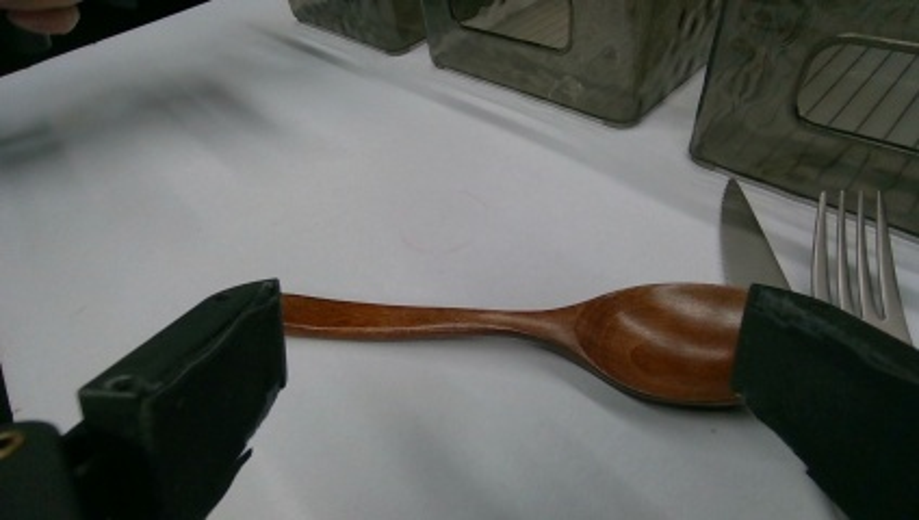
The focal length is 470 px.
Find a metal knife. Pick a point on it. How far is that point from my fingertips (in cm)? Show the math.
Where the fingertips would meet: pixel (496, 287), depth: about 11.2 cm
Metal knife: pixel (748, 245), depth: about 16.9 cm
Ahead = object depth - fingertip depth = 16.9 - 11.2 = 5.7 cm
Right of the fingertips: about 9.6 cm
Down from the fingertips: about -1.2 cm
Total distance = sqrt(ahead^2 + right^2 + down^2) = sqrt(5.7^2 + 9.6^2 + (-1.2)^2) = 11.2 cm
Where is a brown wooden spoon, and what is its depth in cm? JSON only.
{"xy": [521, 326], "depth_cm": 15.2}
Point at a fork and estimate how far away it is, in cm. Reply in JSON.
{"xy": [883, 304], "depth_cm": 14.5}
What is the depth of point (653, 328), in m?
0.138
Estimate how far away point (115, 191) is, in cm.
26.9
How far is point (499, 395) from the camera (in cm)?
14.7
